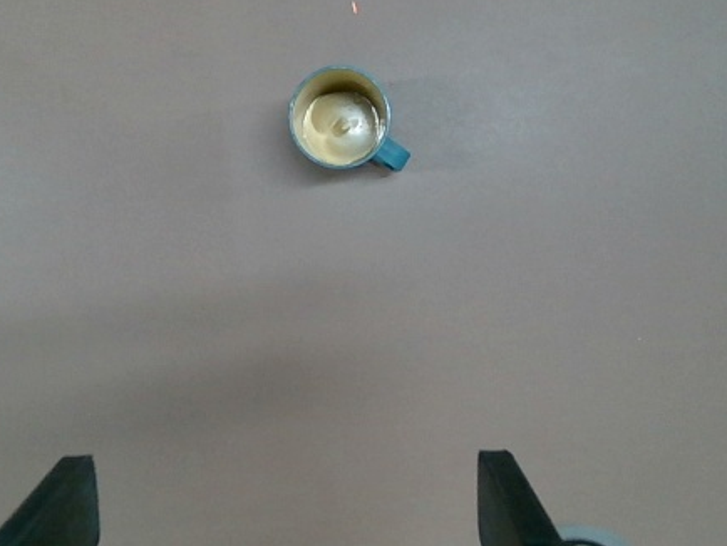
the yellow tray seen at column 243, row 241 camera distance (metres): yellow tray not found
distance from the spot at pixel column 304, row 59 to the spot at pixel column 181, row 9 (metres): 0.13
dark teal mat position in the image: not found
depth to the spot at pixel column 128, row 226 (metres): 0.62
